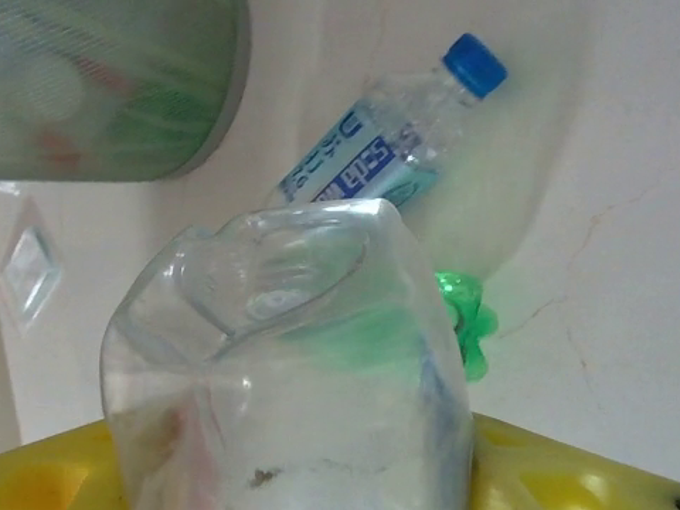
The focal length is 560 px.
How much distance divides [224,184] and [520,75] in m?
0.24

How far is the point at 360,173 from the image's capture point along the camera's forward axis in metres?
0.31

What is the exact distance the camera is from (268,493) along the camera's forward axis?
0.07 meters

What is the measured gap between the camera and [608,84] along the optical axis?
0.944ft

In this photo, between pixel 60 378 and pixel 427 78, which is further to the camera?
pixel 60 378

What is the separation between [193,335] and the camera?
0.261 ft

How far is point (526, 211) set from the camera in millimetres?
314

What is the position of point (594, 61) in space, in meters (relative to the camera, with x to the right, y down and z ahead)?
(0.130, -0.100, 0.291)

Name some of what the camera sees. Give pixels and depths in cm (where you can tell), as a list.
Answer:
- clear blue-capped bottle [383,153]
- green bottle [463,316]: 29.1 cm
- pale-green bin [36,40]: 28.6 cm
- clear Fiji bottle [284,380]

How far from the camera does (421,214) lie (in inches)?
13.75

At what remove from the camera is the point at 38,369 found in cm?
63.4

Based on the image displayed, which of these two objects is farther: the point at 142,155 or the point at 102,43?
the point at 142,155

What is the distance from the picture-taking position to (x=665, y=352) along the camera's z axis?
281 millimetres

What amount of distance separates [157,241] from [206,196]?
0.249 ft

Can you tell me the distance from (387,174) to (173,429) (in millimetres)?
240

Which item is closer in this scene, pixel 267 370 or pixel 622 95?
pixel 267 370

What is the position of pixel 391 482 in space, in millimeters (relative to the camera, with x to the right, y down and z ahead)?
(7, 31, 77)
